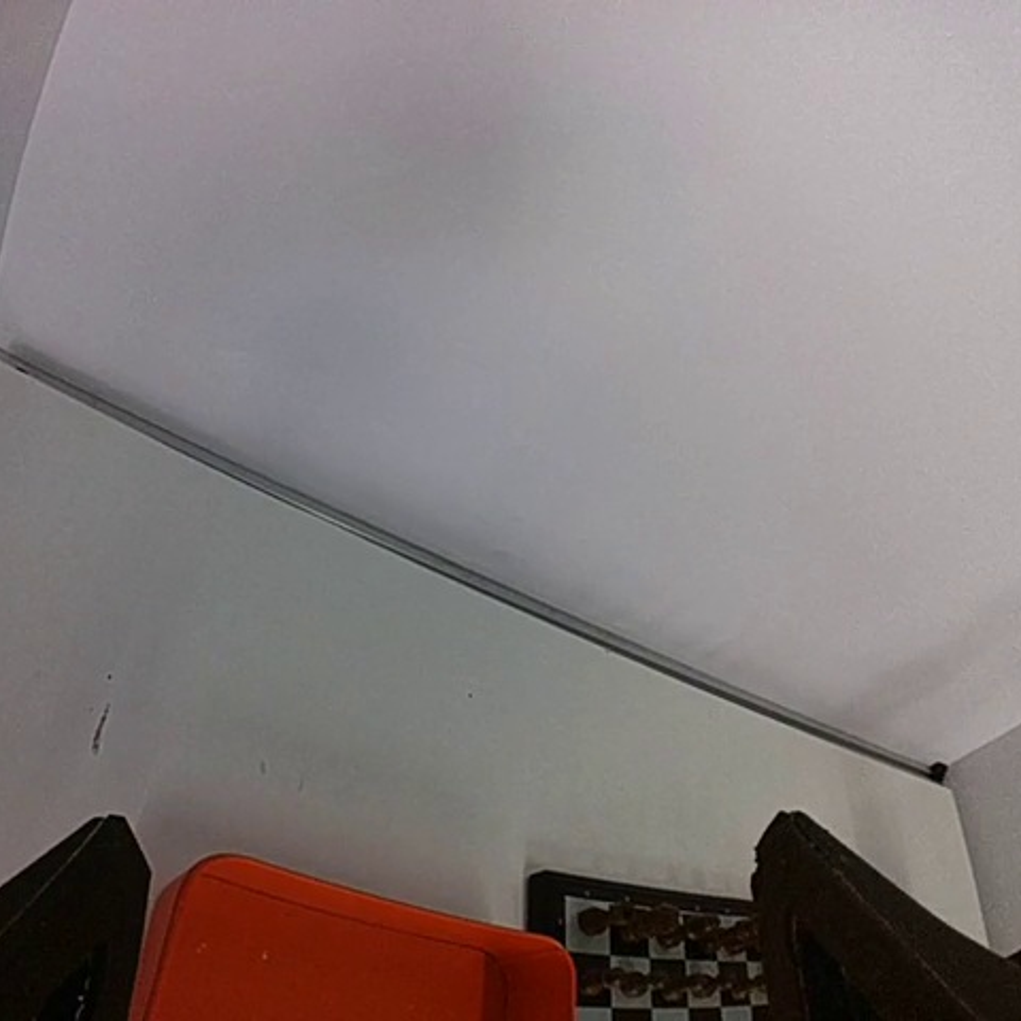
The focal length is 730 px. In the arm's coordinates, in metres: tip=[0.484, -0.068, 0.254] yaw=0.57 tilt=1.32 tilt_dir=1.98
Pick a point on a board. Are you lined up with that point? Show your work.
Board: pixel (560, 894)
Going straight down, the gripper lands at: (124, 990)
Error right in the image ≈ 0.218 m
Error up in the image ≈ 0.085 m
Image right, in the arm's axes = (cos(yaw), sin(yaw)) = (cos(0.57), sin(0.57)) = (0.842, 0.540)
Image up, in the arm's axes = (-sin(yaw), cos(yaw)) = (-0.540, 0.842)
Move = error right × image right + error up × image up = 0.218 × (0.842, 0.540) + 0.085 × (-0.540, 0.842) = (0.138, 0.189) m
New position = tip + move = (0.484, -0.068) + (0.138, 0.189) = (0.622, 0.121) m
Length of the move = √(0.138² + 0.189²) = 0.234 m
Lined up (within 0.02 m)? 0.234 ≥ 0.02, so no
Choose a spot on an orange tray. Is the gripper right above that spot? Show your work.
Orange tray: pixel (252, 941)
Going straight down, the gripper lands at: (124, 990)
Error right in the image ≈ 0.052 m
Error up in the image ≈ 0.036 m
Image right, in the arm's axes = (cos(yaw), sin(yaw)) = (cos(0.57), sin(0.57)) = (0.842, 0.540)
Image up, in the arm's axes = (-sin(yaw), cos(yaw)) = (-0.540, 0.842)
Move = error right × image right + error up × image up = 0.052 × (0.842, 0.540) + 0.036 × (-0.540, 0.842) = (0.024, 0.058) m
New position = tip + move = (0.484, -0.068) + (0.024, 0.058) = (0.508, -0.010) m
Length of the move = √(0.024² + 0.058²) = 0.063 m
Lined up (within 0.02 m)? 0.063 ≥ 0.02, so no
